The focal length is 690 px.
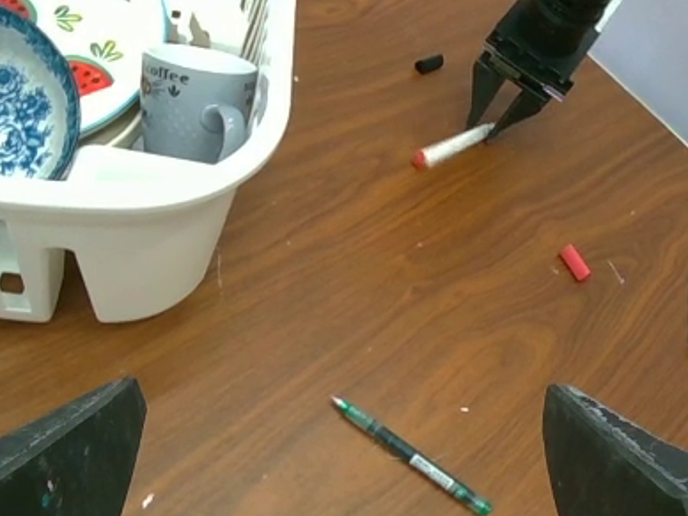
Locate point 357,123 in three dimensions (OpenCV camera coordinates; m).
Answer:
(0.012, -0.117, 0.608)

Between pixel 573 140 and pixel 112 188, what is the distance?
0.504 meters

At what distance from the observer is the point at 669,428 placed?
19.85 inches

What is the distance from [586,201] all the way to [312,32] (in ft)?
0.990

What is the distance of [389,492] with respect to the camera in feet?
1.386

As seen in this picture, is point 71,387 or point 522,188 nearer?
point 71,387

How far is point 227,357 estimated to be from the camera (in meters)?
0.448

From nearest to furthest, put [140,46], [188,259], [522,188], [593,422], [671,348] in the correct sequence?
1. [593,422]
2. [188,259]
3. [140,46]
4. [671,348]
5. [522,188]

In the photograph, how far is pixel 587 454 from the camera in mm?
114

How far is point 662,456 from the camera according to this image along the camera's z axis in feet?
0.318

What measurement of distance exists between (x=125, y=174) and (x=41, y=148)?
5.8 centimetres

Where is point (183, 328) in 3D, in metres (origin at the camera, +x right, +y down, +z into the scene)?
(-0.104, 0.046, 0.452)

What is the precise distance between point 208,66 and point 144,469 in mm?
235

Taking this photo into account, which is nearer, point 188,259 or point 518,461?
point 188,259

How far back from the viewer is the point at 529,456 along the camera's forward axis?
46.1 cm

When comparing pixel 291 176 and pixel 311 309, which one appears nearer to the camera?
pixel 311 309

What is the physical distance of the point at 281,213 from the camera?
1.734 feet

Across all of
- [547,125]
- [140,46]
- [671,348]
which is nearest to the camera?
[140,46]

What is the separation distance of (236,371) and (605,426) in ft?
1.165

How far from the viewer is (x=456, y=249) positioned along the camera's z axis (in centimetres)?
55.3

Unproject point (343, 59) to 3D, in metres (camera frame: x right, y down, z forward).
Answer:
(0.000, -0.186, 0.656)

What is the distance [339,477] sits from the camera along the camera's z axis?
42.0 cm

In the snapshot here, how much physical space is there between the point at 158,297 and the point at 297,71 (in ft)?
0.953
